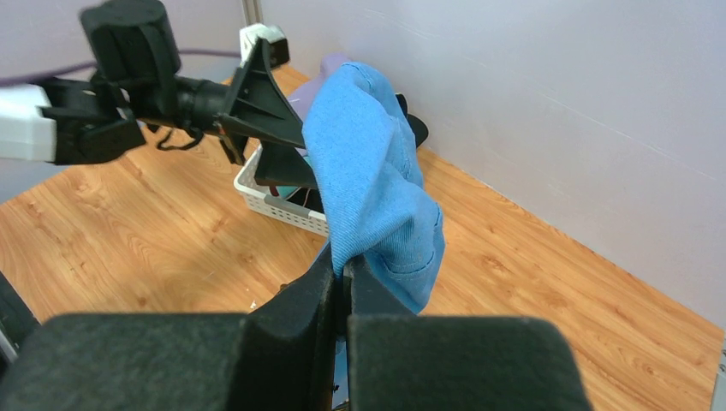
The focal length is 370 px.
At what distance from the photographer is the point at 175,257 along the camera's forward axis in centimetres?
62.1

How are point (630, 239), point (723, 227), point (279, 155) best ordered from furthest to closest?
point (630, 239)
point (723, 227)
point (279, 155)

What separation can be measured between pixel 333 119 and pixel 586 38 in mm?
495

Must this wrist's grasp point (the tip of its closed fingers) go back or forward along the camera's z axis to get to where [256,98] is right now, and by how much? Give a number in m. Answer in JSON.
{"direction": "forward", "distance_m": 0.195}

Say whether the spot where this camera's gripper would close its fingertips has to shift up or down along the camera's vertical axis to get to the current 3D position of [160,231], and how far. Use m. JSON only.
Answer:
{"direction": "down", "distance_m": 0.031}

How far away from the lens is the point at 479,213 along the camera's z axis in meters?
0.716

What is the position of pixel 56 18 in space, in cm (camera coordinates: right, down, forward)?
(-50.0, -30.5, 60.1)

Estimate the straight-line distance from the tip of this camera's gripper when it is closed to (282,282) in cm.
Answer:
48.8

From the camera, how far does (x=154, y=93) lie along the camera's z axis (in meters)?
0.363

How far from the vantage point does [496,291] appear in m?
0.623

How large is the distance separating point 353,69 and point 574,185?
58.7cm

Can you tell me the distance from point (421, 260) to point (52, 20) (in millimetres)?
768

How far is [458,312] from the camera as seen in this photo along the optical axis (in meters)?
0.598

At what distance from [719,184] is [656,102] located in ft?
0.465

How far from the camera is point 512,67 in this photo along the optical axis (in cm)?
57.1

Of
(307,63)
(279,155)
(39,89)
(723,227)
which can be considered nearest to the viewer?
(39,89)

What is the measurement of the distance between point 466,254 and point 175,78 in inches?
20.63

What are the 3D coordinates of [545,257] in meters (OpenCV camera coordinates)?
(0.340, 0.099, 0.668)

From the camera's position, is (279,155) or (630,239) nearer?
(279,155)

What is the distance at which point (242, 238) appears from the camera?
650mm

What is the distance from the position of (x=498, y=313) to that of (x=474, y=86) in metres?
0.385

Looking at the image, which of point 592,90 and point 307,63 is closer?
point 592,90

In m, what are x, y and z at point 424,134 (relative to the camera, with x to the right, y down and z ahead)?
(0.125, -0.133, 0.709)

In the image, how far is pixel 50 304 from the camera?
56.2 centimetres

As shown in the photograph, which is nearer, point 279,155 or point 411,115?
point 279,155

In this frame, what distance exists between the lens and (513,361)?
3.1 cm

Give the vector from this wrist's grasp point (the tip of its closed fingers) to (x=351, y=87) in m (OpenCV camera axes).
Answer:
(0.002, -0.070, 0.011)
